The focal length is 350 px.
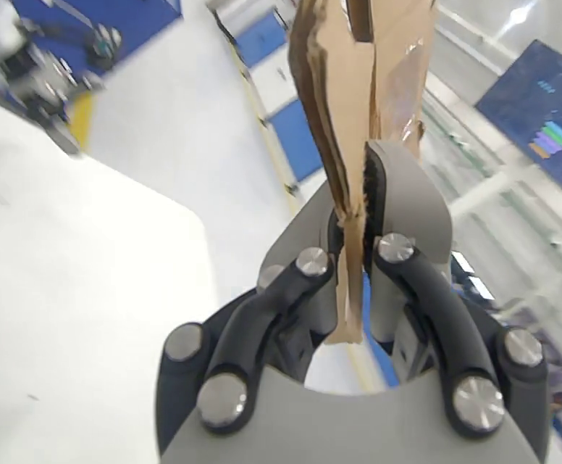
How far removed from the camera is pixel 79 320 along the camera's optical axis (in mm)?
615

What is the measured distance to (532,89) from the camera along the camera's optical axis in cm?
278.1

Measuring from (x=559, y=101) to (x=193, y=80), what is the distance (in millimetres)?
3749

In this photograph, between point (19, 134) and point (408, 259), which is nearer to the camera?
point (408, 259)

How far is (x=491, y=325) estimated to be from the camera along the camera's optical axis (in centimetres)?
7.3

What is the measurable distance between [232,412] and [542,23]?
14.130 feet

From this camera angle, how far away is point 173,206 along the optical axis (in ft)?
3.305

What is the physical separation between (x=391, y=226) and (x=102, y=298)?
674 mm

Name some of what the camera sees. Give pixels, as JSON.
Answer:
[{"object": "carton", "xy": [347, 45]}]

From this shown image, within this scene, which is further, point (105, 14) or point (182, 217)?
point (105, 14)

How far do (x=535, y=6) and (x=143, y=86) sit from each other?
147.78 inches

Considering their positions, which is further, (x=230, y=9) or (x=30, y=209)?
(x=230, y=9)

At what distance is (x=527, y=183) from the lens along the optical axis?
347.6cm

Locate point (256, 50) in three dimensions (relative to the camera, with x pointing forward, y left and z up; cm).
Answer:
(526.6, 37.0, 286.4)

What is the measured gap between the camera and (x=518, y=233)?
13.189 ft

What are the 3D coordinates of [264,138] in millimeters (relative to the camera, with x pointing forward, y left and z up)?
(5076, 191, 1364)

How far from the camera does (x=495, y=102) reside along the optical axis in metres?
3.052

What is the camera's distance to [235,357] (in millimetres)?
73
